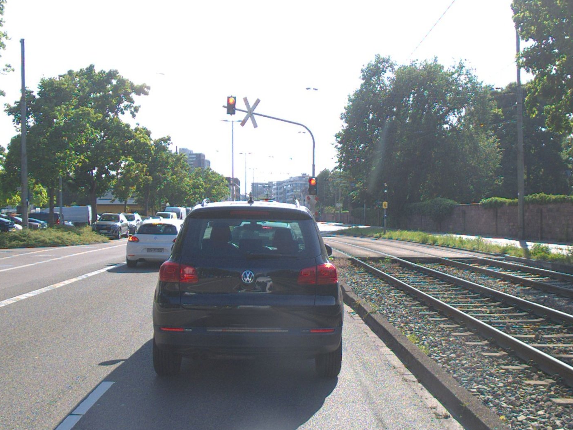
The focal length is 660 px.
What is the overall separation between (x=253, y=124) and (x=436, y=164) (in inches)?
1579

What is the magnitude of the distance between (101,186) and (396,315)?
144 feet

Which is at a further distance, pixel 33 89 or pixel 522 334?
pixel 33 89

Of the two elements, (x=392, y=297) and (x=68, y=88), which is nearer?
(x=392, y=297)

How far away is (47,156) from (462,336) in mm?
33013

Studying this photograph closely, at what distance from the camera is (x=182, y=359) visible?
5.77 m

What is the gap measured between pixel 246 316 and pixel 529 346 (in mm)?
4186

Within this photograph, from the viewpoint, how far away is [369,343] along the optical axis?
27.2 ft

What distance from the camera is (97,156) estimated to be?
4744 centimetres

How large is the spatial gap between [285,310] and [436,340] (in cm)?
320

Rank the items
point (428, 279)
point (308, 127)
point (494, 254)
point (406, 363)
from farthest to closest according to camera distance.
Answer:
point (308, 127)
point (494, 254)
point (428, 279)
point (406, 363)

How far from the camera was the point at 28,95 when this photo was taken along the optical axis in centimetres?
3940

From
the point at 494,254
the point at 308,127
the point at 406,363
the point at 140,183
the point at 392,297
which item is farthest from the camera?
the point at 140,183

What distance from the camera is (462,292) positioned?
545 inches

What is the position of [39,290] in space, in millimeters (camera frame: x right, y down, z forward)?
(-4931, 1429, 13241)

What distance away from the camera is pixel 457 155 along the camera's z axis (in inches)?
2611

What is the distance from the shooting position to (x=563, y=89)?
26.2 meters

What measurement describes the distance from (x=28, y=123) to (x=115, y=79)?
36.5 ft

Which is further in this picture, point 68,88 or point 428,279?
point 68,88

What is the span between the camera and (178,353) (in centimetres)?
610

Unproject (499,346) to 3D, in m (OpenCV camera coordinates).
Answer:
(2.65, 1.56, 8.26)

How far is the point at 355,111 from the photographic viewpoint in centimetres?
7055

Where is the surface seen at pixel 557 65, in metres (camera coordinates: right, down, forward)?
(10.96, -5.73, 26.80)
